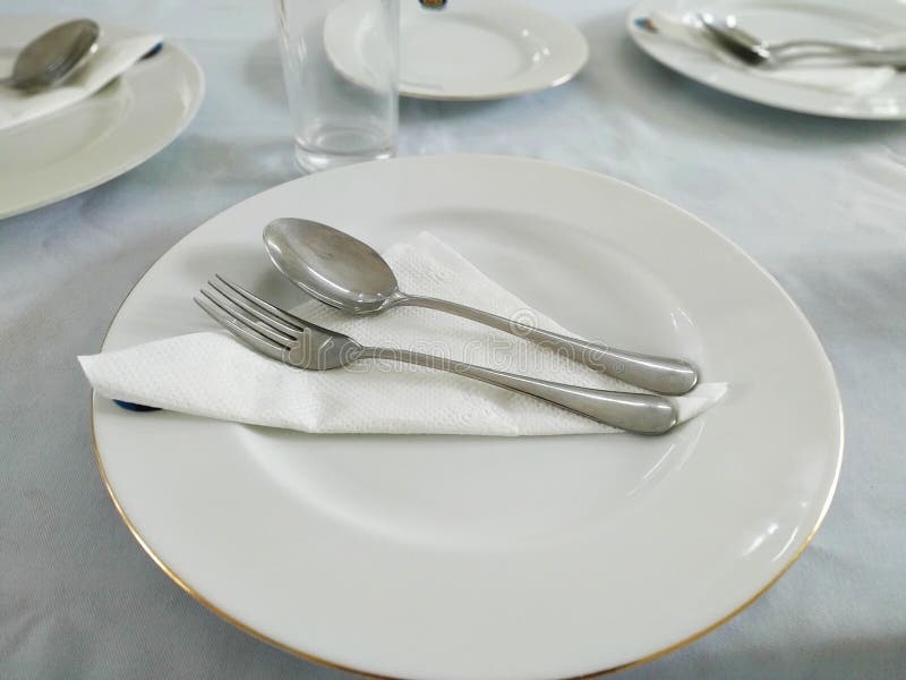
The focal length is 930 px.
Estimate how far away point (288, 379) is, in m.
0.329
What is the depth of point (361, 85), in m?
0.458
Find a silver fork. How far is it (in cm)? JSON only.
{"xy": [343, 353], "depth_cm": 34.0}
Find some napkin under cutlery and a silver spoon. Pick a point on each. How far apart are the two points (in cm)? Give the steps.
Napkin under cutlery: pixel (374, 382), depth ≈ 33.4 cm
Silver spoon: pixel (379, 292), depth ≈ 36.3 cm
Difference across the image ≈ 3.3 cm
Depth difference = 36.3 - 33.4 = 2.9 cm
Total distance = √(difference across the image² + depth difference²) = √(3.3² + 2.9²) = 4.4 cm
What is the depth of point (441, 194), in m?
0.412
